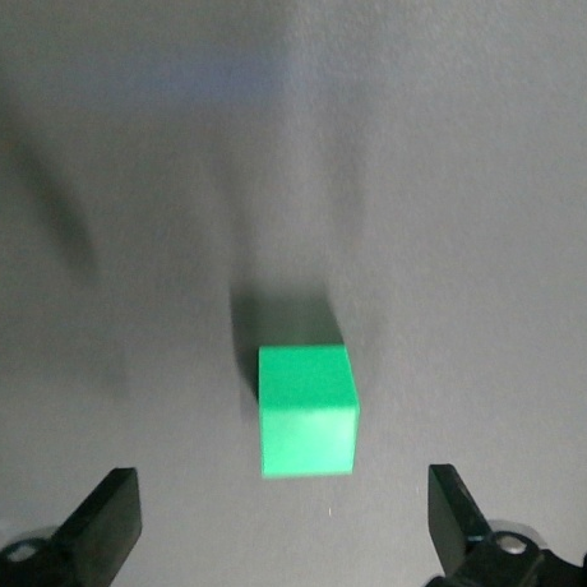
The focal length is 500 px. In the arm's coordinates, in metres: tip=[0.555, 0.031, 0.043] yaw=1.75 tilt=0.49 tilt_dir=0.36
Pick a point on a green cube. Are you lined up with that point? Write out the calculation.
Green cube: pixel (308, 396)
Going straight down, the gripper lands at: (282, 456)
Offset right in the image ≈ 0.011 m
Offset up in the image ≈ 0.021 m
Image right, in the arm's axes = (cos(yaw), sin(yaw)) = (cos(1.75), sin(1.75)) = (-0.178, 0.984)
Image up, in the arm's axes = (-sin(yaw), cos(yaw)) = (-0.984, -0.178)
Move = offset right × image right + offset up × image up = 0.011 × (-0.178, 0.984) + 0.021 × (-0.984, -0.178) = (-0.023, 0.007) m
New position = tip + move = (0.555, 0.031) + (-0.023, 0.007) = (0.532, 0.038) m
Length of the move = √((-0.023)² + 0.007²) = 0.024 m
Lined up (within 0.02 m)? 0.024 ≥ 0.02, so no
